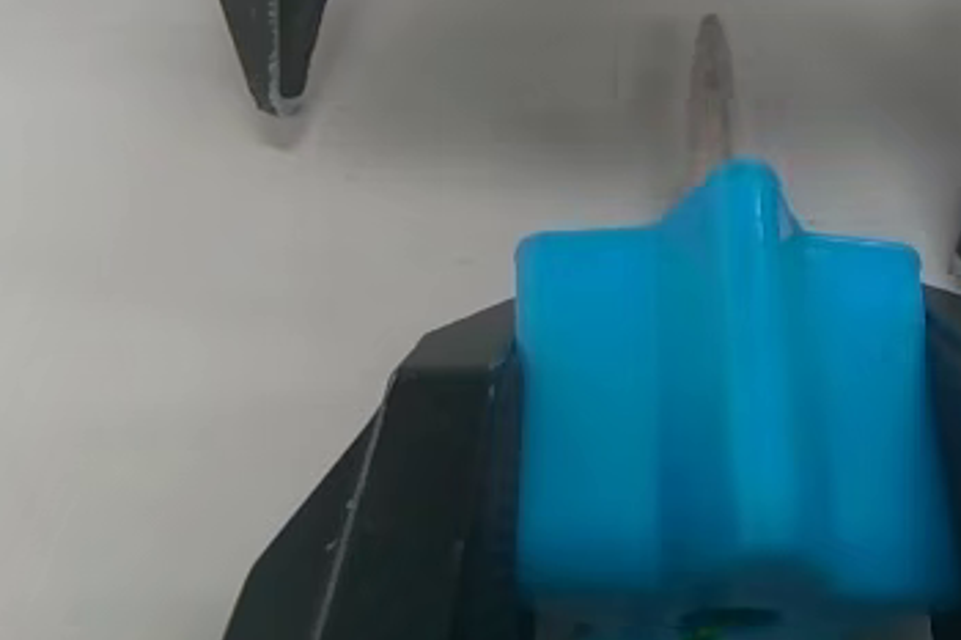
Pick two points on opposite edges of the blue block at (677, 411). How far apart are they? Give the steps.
True span ~ 2.9 cm
Edges: (526, 413), (927, 408)
Apparent span = sqrt((927 - 526)**2 + (413 - 408)**2) = 401 px
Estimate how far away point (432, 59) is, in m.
0.118
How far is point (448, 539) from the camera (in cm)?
6.2
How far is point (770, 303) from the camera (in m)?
0.074
